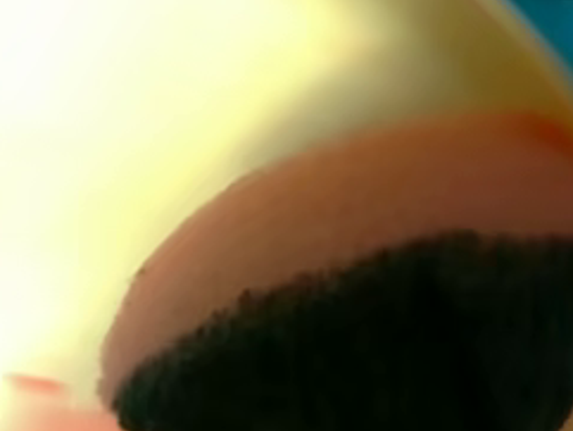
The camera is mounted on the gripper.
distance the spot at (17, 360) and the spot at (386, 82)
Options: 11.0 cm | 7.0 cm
7.0 cm
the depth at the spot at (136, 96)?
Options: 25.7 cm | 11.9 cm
11.9 cm
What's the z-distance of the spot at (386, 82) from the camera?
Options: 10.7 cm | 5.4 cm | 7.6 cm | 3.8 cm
10.7 cm
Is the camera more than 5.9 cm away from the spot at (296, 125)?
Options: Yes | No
Yes
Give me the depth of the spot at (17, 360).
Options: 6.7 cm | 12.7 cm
12.7 cm
